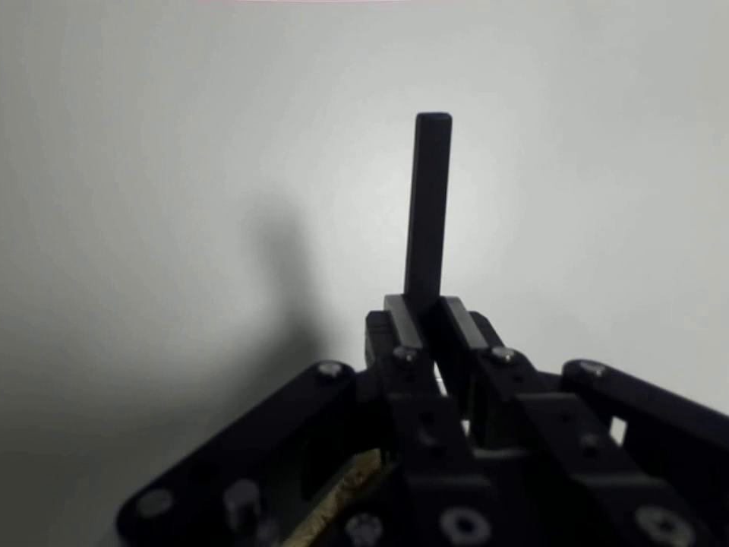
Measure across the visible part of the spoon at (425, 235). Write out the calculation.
Physical size: about 5.9 cm
Edge pixels: (420, 314), (434, 112)
Size in pixels = sqrt((434 - 420)^2 + (314 - 112)^2) = 202 px
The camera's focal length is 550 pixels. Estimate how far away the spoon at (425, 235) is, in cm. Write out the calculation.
Depth = focal length * physical size / size in pixels = 550 * 5.9 / 202 = 16.1 cm
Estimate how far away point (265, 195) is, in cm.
23.9
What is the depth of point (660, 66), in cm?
28.0
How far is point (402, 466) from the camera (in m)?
0.088
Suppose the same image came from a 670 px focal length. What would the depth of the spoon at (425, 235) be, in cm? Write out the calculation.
Depth = focal length * physical size / size in pixels = 670 * 5.9 / 202 = 19.6 cm
